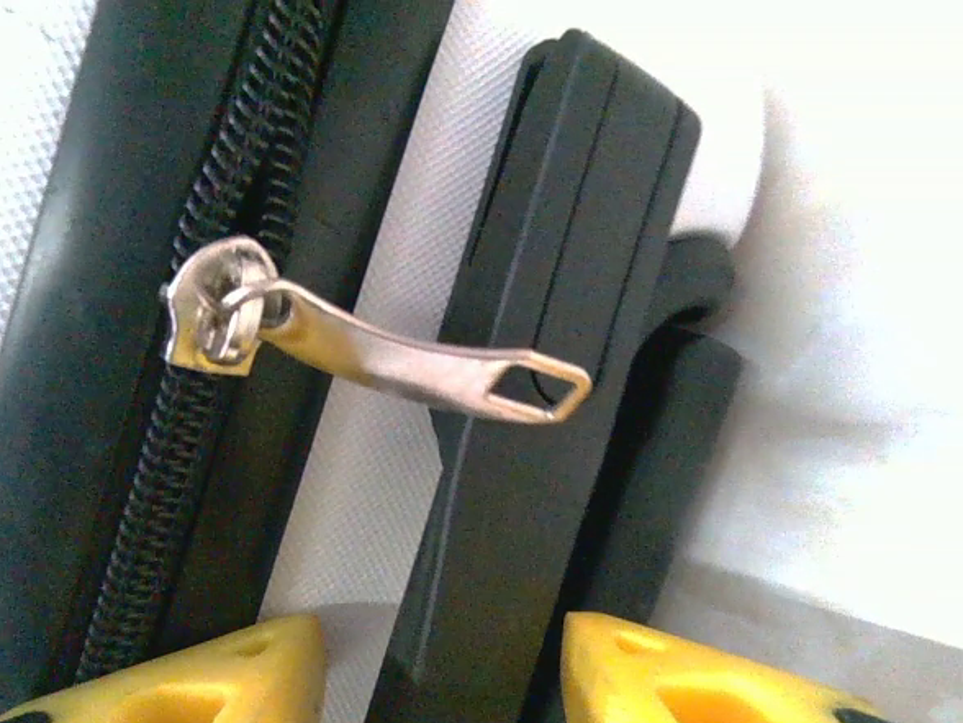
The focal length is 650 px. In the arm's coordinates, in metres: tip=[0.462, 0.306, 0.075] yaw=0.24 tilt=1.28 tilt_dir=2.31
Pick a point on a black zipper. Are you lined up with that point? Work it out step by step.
Black zipper: pixel (185, 476)
Where the gripper would land if it went straight down: (443, 644)
Offset right in the picture ≈ 0.013 m, after correcting for the viewing angle (in raw pixels, the point is left of the landing spot)
Offset up in the picture ≈ 0.012 m
Picture right, in the arm's axes = (cos(yaw), sin(yaw)) = (cos(0.24), sin(0.24)) = (0.971, 0.238)
Picture up, in the arm's axes = (-sin(yaw), cos(yaw)) = (-0.238, 0.971)
Move = offset right × picture right + offset up × picture up = 0.013 × (0.971, 0.238) + 0.012 × (-0.238, 0.971) = (0.010, 0.015) m
Goal = tip + move = (0.462, 0.306) + (0.010, 0.015) = (0.472, 0.321) m
Distance to move = √(0.010² + 0.015²) = 0.018 m
Lined up (within 0.02 m)? 0.018 < 0.02, so yes
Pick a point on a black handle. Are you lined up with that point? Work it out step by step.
Black handle: pixel (562, 330)
Where the gripper would land if it went straight down: (443, 644)
Offset right in the picture ≈ 0.034 m
Offset up in the picture ≈ 0.034 m
Picture right, in the arm's axes = (cos(yaw), sin(yaw)) = (cos(0.24), sin(0.24)) = (0.971, 0.238)
Picture up, in the arm's axes = (-sin(yaw), cos(yaw)) = (-0.238, 0.971)
Move = offset right × picture right + offset up × picture up = 0.034 × (0.971, 0.238) + 0.034 × (-0.238, 0.971) = (0.025, 0.041) m
Goal = tip + move = (0.462, 0.306) + (0.025, 0.041) = (0.487, 0.347) m
Distance to move = √(0.025² + 0.041²) = 0.048 m
Lined up (within 0.02 m)? 0.048 ≥ 0.02, so no
